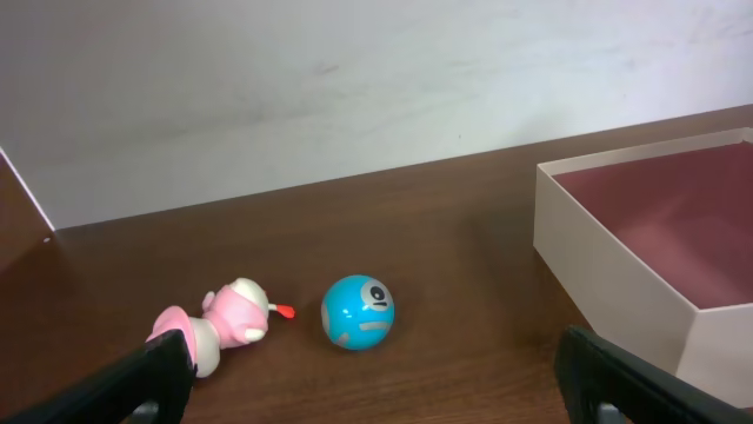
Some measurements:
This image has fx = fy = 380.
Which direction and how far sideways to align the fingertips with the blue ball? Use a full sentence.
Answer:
The lateral offset of the blue ball from the gripper fingertips is 1.5 centimetres left.
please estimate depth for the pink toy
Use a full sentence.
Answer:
Along the camera's viewing axis, the pink toy is 32.0 centimetres out.
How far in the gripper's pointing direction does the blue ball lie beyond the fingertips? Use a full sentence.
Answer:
Projected onto the approach axis, the distance from the fingertips to the blue ball comes to 15.8 centimetres.
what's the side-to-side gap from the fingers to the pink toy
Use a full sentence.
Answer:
Laterally, the pink toy lies away from the gripper tips by 12.3 centimetres left.
